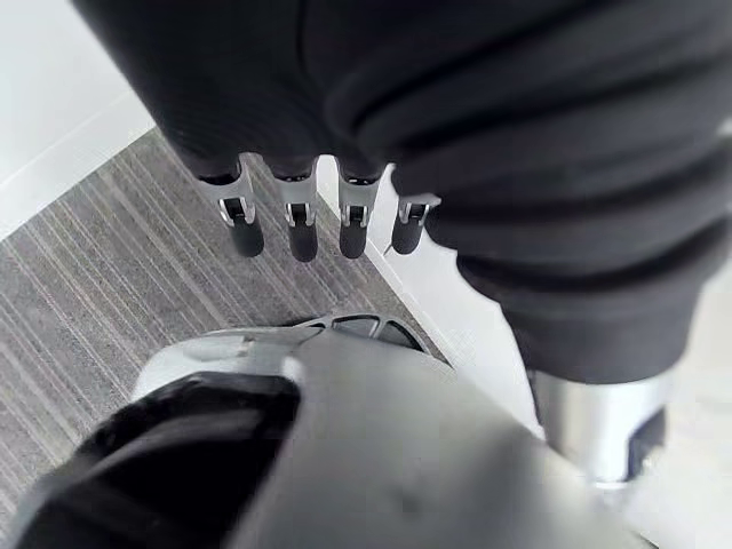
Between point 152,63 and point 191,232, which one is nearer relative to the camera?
point 152,63

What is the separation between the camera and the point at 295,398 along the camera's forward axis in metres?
0.169

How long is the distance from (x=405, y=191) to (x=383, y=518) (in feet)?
0.326

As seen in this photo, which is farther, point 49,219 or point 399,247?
point 49,219

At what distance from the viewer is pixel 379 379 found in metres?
0.181

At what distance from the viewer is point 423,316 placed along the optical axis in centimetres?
54.7

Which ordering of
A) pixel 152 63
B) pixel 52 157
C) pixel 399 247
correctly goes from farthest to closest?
pixel 52 157, pixel 399 247, pixel 152 63

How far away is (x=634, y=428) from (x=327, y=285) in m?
0.524

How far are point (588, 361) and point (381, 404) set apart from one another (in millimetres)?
105

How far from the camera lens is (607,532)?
11.7cm

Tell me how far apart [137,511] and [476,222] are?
137 mm

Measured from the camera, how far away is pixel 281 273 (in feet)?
1.895

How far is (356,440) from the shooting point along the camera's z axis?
139 millimetres

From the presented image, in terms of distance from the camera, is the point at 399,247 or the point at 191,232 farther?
the point at 191,232

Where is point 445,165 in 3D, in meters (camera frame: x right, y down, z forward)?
(0.013, -0.022, 0.063)

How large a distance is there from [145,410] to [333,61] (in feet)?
0.593

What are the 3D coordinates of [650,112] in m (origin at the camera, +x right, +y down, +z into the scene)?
(0.036, -0.022, 0.045)

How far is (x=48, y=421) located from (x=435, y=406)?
0.695m

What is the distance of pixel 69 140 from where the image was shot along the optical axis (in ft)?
1.682

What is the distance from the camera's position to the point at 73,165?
0.556m

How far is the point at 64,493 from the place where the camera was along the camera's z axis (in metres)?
0.119

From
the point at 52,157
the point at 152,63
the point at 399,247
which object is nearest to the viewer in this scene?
the point at 152,63

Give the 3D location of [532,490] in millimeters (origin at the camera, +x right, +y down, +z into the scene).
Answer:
(55, 72, 122)
